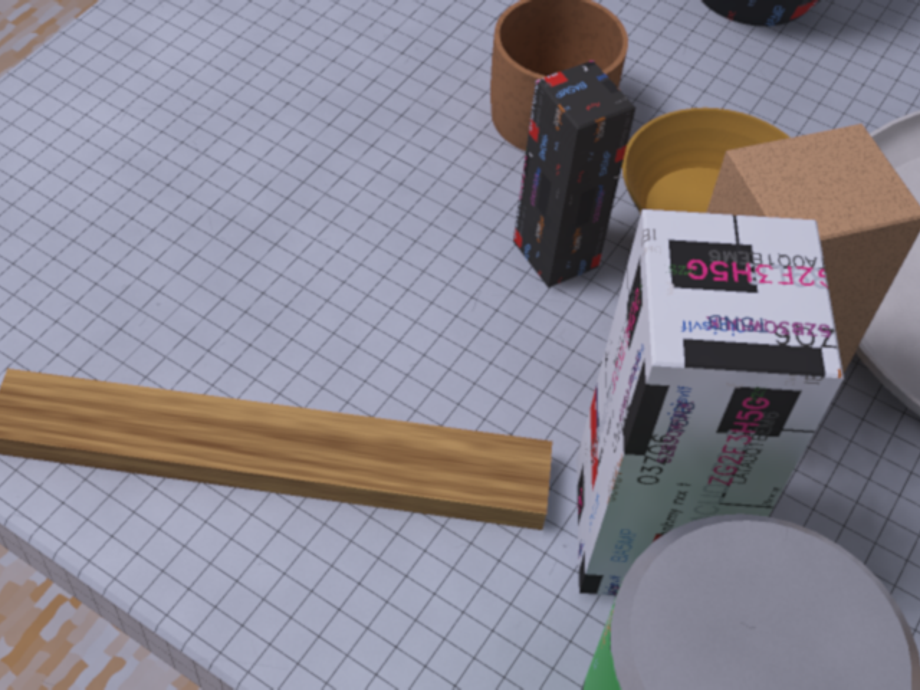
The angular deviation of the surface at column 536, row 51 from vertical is 4°.
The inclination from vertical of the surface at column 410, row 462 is 90°.
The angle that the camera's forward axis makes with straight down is 36°.
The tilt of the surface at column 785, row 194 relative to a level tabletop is 0°.
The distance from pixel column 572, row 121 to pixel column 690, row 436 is 14cm.
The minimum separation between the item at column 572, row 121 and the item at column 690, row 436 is 8cm.
